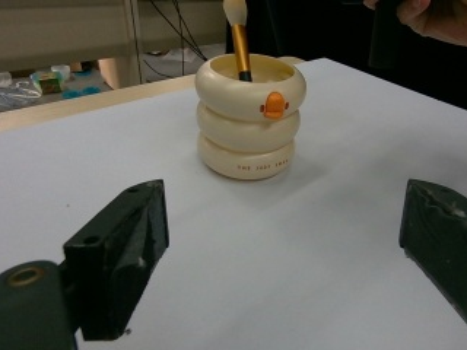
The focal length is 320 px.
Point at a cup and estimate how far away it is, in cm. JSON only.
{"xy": [247, 114], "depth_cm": 26.6}
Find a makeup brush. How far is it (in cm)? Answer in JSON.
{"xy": [235, 19], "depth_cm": 30.6}
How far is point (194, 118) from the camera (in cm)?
41.2
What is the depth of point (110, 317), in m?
0.07
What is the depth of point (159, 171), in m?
0.32
